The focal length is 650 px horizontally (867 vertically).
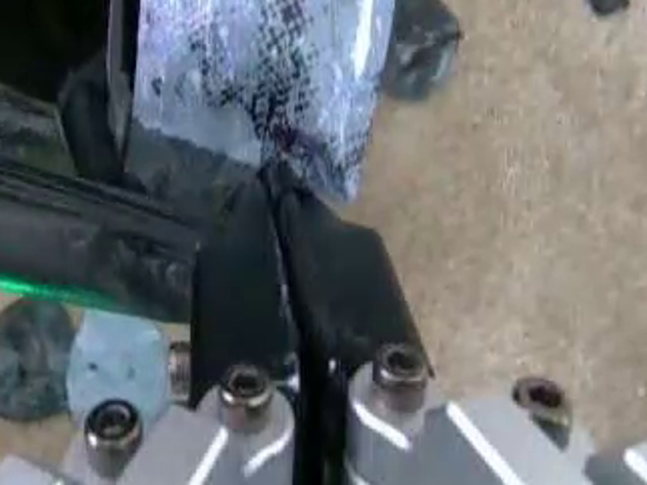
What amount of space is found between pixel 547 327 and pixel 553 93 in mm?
117

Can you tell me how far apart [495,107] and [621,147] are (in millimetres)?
82

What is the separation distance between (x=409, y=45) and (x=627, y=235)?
0.164m

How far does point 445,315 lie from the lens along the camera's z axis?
425mm

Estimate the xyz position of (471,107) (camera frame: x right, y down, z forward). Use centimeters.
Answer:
(9.5, -6.8, 45.2)

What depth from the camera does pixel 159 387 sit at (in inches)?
15.62

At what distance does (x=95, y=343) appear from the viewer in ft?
1.298

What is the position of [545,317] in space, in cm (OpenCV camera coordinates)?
(13.4, 3.4, 43.3)

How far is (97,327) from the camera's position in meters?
0.397

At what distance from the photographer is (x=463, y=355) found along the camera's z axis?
42.1 cm

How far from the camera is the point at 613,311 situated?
1.444 feet

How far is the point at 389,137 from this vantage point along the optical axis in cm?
44.2

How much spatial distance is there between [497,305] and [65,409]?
0.275 m

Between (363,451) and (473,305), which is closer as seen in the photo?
(363,451)

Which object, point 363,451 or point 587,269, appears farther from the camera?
point 587,269

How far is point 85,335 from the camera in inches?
15.57

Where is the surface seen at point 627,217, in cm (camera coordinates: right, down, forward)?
(18.9, -1.3, 45.2)

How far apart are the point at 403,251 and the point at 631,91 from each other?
0.571ft

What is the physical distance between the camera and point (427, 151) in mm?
444

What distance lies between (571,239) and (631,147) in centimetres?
6.3
